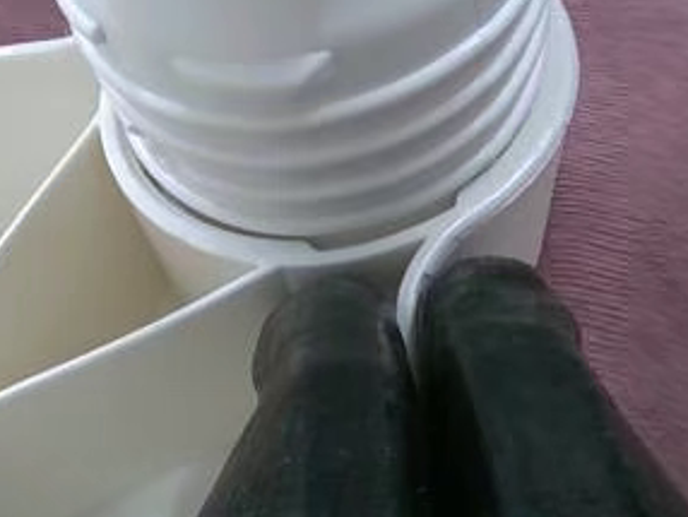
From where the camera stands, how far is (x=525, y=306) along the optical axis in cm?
7.9

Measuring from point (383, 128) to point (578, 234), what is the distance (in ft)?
0.37

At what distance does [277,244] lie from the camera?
0.340 feet

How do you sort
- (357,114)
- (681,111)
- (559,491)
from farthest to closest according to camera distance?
(681,111), (357,114), (559,491)

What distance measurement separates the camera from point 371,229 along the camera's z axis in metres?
0.10

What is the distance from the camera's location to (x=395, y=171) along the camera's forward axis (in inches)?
3.70

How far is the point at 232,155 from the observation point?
0.309ft

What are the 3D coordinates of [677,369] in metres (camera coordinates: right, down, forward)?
(0.059, 0.020, 0.176)

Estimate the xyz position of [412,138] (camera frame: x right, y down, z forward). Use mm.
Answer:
(6, -11, 92)

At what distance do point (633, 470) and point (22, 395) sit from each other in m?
0.07

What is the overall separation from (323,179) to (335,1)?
0.02 meters

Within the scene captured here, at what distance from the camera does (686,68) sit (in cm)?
21.9

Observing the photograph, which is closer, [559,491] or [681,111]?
[559,491]

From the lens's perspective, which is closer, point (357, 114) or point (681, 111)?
point (357, 114)

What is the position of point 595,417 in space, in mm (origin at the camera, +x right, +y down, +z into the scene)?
(17, 11, 66)

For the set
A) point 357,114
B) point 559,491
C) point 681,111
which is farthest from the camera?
point 681,111

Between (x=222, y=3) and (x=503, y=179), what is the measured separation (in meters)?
0.03

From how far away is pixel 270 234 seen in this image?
104mm

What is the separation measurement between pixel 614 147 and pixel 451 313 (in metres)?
0.14

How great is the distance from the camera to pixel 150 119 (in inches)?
3.83

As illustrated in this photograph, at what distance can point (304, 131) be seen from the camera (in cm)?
8.9
